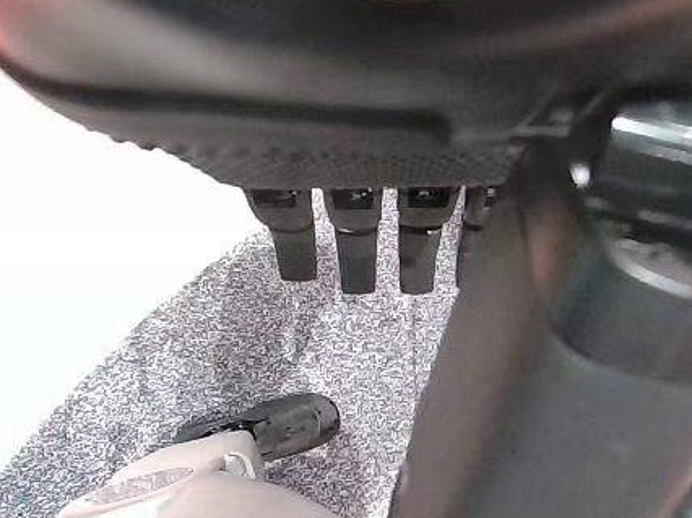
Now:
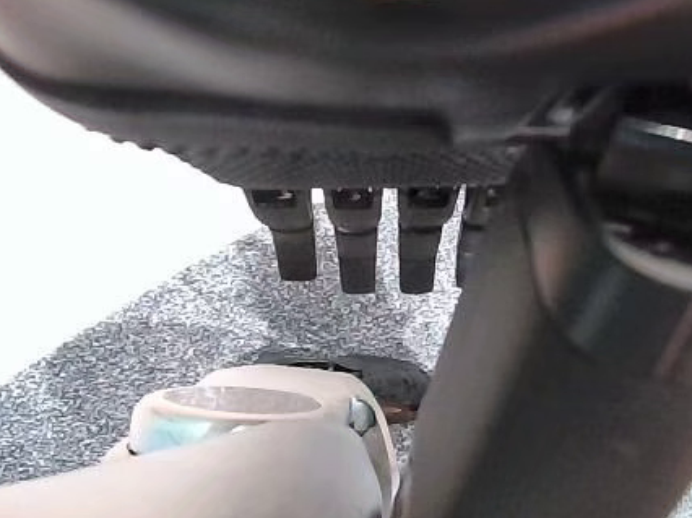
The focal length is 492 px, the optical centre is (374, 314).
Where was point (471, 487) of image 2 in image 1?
on the gripper
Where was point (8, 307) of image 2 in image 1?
out of view
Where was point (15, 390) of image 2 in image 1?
out of view
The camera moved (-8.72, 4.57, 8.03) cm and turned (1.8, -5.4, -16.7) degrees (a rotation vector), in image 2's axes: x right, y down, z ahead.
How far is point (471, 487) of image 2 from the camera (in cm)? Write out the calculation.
Match in image 1: it moves with the camera, so can't triangulate
Depth ≈ 8.0 cm
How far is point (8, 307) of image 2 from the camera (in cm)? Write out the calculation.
Match in image 1: out of view, so can't triangulate
Depth ≈ 46.9 cm
